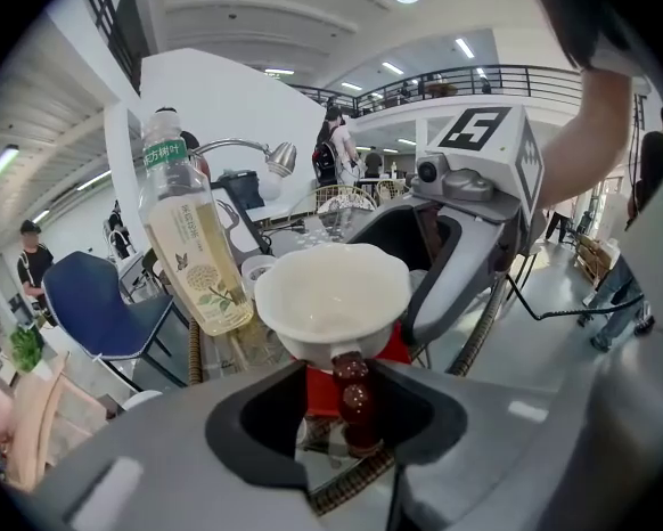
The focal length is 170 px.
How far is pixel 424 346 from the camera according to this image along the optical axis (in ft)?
0.536

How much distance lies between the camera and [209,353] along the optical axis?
166 mm

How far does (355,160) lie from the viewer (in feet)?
5.865

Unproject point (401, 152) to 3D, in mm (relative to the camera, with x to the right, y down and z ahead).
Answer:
(2391, -3940, 5129)

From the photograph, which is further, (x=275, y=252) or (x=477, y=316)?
(x=275, y=252)

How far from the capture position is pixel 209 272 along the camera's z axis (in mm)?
152

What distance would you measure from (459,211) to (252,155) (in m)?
3.401

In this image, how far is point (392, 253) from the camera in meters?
0.175

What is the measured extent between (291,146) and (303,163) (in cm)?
346.5

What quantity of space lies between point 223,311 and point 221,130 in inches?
133.82

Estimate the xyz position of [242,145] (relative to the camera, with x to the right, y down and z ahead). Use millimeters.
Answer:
(-183, -250, 294)

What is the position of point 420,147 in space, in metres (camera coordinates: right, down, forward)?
(2.241, -3.017, 3.613)

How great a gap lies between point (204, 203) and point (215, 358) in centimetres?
16.9

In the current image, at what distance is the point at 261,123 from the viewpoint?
2435 millimetres

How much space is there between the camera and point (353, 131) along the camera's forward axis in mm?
4699

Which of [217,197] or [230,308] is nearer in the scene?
[230,308]

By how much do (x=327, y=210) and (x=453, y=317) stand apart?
3.678 feet

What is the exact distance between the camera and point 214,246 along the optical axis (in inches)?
6.00

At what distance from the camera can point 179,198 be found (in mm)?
115

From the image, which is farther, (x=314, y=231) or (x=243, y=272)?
(x=314, y=231)

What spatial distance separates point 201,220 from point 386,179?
2123 mm

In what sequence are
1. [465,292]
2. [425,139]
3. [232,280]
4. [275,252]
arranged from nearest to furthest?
1. [465,292]
2. [232,280]
3. [275,252]
4. [425,139]

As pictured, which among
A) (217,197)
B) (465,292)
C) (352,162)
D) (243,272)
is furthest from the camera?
(352,162)
